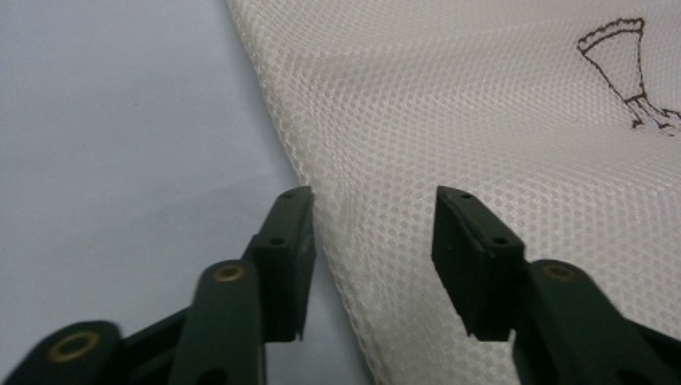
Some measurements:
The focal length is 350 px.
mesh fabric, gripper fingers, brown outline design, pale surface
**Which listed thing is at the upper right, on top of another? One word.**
Design

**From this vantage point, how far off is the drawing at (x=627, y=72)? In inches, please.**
The image puts the drawing at (x=627, y=72) at a depth of 8 inches.

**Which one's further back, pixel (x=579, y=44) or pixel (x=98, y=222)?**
Measured from the camera, the farther of pixel (x=579, y=44) and pixel (x=98, y=222) is pixel (x=579, y=44).

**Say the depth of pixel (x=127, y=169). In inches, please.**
The distance between the camera and pixel (x=127, y=169) comes out to 5 inches.

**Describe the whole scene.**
An off-white mesh fabric with a folded edge lies across a plain, pale bluish-grey surface. Part of a dark brown outline design is visible on the fabric at the upper right. Two dark gripper fingers reach in from the bottom, one on each side of the fabric's edge.

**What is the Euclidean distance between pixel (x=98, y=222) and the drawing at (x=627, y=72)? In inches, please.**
Between pixel (x=98, y=222) and the drawing at (x=627, y=72), the distance is 11 inches.

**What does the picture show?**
A dark gripper is held open over the edge of an off-white mesh fabric lying on a pale, smooth surface.

